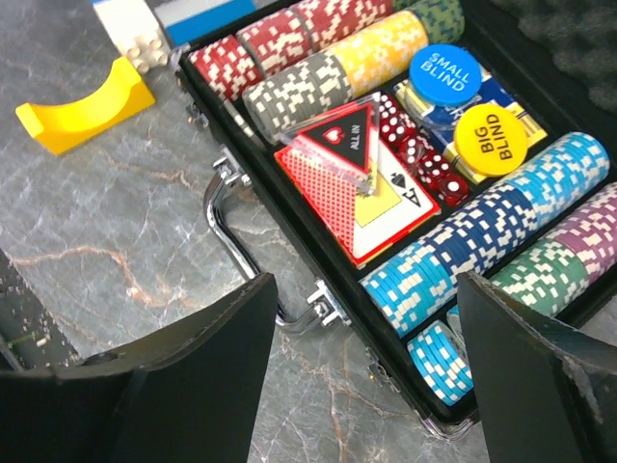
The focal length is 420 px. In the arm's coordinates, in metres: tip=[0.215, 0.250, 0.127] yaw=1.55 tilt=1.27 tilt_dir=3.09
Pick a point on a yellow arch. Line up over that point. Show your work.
Yellow arch: at (65, 124)
Going straight down, the gripper lands at: (356, 321)
Offset right in the picture ≈ -0.195 m
Offset up in the picture ≈ 0.130 m
Picture right, in the arm's axes = (cos(yaw), sin(yaw)) = (cos(1.55), sin(1.55)) = (0.021, 1.000)
Picture up, in the arm's axes = (-sin(yaw), cos(yaw)) = (-1.000, 0.021)
Move = offset right × picture right + offset up × picture up = -0.195 × (0.021, 1.000) + 0.130 × (-1.000, 0.021) = (-0.134, -0.192) m
Goal = tip + move = (0.215, 0.250) + (-0.134, -0.192) = (0.081, 0.058) m
Length of the move = √((-0.134)² + (-0.192)²) = 0.234 m
Lined up to begin with (within 0.02 m)? 0.234 ≥ 0.02, so no
